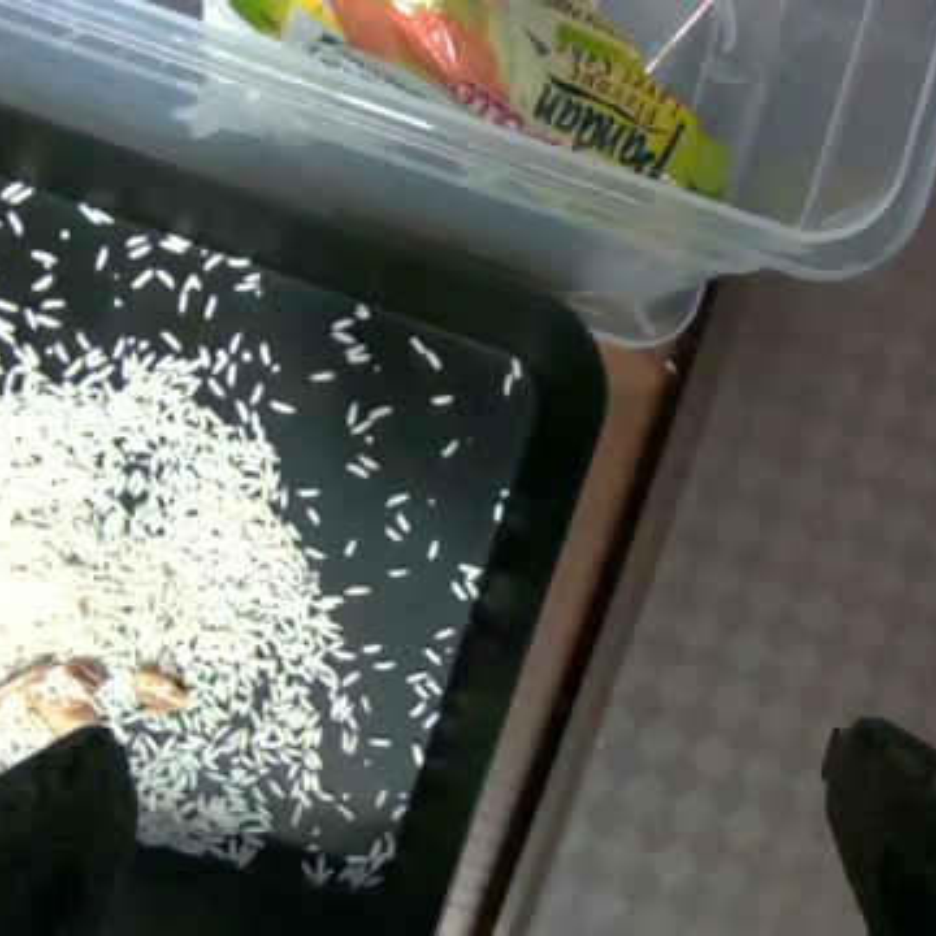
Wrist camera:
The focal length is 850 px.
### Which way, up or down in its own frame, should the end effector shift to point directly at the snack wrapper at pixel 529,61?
up

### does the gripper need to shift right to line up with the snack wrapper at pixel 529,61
yep

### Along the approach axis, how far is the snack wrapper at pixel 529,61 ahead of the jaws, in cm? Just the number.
17.6

